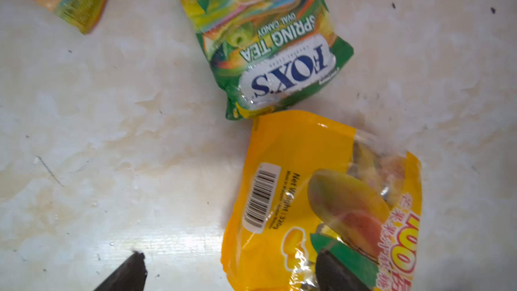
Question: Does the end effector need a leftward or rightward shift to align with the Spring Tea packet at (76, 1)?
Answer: left

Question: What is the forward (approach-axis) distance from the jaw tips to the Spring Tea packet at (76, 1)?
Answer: 144 millimetres

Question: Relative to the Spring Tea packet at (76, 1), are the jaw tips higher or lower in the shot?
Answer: lower

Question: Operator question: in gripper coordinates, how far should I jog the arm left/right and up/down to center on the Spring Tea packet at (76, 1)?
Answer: left 136 millimetres, up 121 millimetres

